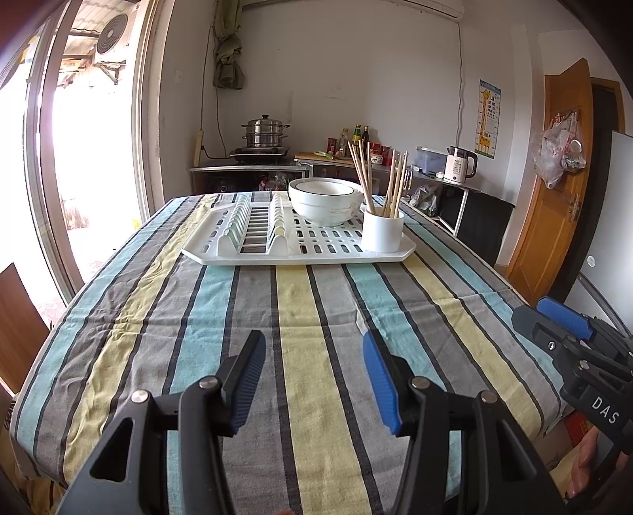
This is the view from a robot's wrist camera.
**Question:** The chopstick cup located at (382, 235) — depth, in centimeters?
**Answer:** 37.1 centimetres

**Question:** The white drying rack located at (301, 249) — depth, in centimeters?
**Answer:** 38.9 centimetres

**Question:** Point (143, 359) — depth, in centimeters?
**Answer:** 18.6 centimetres

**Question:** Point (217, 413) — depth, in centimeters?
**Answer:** 6.4 centimetres

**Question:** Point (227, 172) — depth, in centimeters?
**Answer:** 141.5 centimetres

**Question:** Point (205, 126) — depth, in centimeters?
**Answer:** 126.8 centimetres

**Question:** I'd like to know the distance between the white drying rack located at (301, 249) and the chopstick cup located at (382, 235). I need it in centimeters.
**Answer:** 13.1 centimetres

